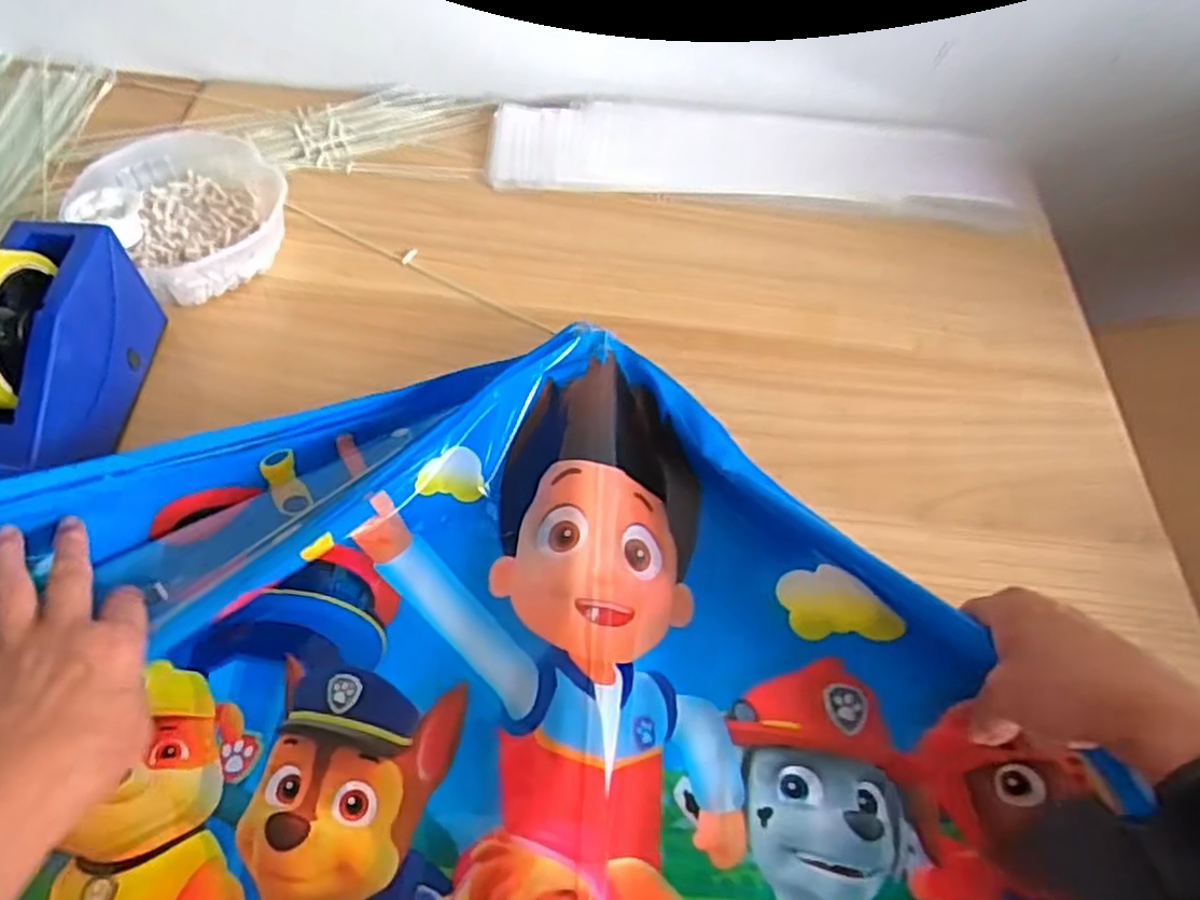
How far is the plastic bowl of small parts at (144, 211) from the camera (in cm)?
59.9
